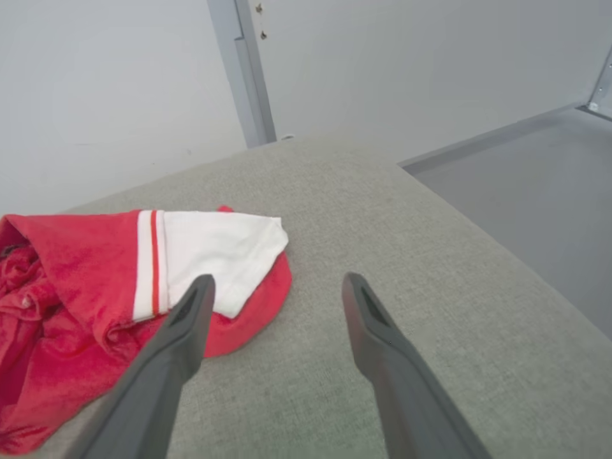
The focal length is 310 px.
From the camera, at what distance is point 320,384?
182 millimetres

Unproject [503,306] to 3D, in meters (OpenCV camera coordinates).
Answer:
(0.126, 0.050, 0.214)

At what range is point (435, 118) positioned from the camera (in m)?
0.81

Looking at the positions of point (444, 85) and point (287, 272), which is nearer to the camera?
point (287, 272)

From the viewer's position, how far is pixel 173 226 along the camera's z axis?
0.21 meters

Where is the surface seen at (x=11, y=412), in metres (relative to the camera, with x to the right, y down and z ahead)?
(-0.164, 0.103, 0.153)

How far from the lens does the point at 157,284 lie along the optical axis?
181 mm

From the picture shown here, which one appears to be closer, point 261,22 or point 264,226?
point 264,226

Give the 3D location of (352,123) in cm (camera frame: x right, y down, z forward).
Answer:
(10.0, -23.3, 70.8)

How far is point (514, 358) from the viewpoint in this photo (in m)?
0.19

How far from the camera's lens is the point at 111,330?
16.4 centimetres

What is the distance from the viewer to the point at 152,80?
1.474 ft

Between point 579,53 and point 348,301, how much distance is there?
1227mm

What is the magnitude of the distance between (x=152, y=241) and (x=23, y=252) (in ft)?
0.29

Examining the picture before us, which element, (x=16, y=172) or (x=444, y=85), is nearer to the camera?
(x=16, y=172)

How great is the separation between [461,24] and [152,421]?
0.87m

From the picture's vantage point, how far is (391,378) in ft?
0.24

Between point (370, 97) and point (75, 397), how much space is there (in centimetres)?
70.7

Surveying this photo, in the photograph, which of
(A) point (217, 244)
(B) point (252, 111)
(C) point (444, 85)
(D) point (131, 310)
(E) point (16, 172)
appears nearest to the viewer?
(D) point (131, 310)

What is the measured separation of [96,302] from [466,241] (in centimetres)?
26.3

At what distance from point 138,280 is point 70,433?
0.321 feet

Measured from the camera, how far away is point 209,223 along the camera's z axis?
0.712ft

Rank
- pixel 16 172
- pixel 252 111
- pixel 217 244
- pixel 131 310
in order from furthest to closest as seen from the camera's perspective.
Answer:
pixel 252 111 > pixel 16 172 > pixel 217 244 > pixel 131 310
